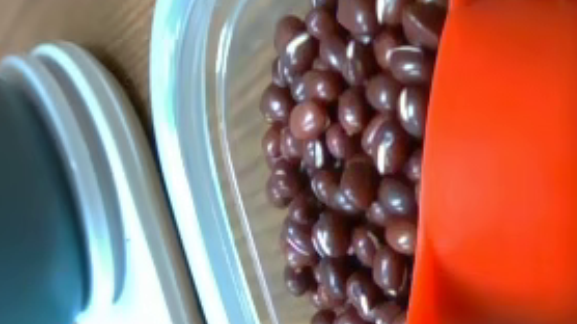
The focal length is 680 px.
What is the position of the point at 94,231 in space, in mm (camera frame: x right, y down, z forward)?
(-85, 32, 322)

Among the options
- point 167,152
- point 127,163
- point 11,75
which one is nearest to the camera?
point 167,152

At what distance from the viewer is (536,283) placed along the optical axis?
83 millimetres

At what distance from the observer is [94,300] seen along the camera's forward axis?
343mm

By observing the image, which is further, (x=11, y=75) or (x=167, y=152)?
(x=11, y=75)

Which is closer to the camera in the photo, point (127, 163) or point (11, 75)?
point (127, 163)

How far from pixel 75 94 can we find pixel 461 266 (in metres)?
0.278

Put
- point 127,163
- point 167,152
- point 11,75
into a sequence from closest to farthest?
point 167,152
point 127,163
point 11,75

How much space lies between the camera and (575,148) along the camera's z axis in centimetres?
8.1

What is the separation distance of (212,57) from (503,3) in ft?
0.182

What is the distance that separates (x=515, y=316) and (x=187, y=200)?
0.233 ft

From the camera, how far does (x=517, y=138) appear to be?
0.274 feet

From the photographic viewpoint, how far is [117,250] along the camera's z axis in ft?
1.080

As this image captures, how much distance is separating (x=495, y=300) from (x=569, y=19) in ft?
0.128

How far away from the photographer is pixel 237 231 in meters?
0.136

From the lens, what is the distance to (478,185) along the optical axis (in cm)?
8.4

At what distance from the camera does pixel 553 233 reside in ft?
0.266

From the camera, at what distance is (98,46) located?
14.68 inches

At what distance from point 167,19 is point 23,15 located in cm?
38.2

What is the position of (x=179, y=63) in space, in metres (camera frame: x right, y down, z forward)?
(-0.019, -0.017, 0.127)

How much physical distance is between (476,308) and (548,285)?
10 millimetres

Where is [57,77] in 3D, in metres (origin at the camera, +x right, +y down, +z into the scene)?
(-0.104, -0.038, 0.340)
